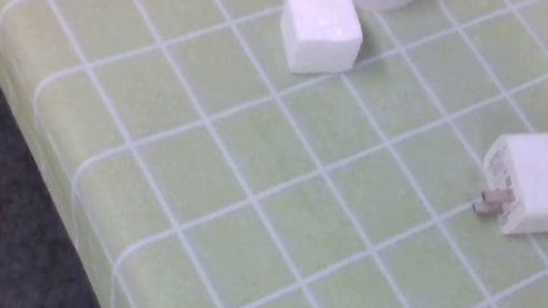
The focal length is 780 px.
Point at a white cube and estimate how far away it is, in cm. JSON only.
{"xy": [319, 21], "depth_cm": 38.3}
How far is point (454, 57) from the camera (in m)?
0.42
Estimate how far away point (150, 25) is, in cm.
39.4
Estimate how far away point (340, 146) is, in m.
0.39
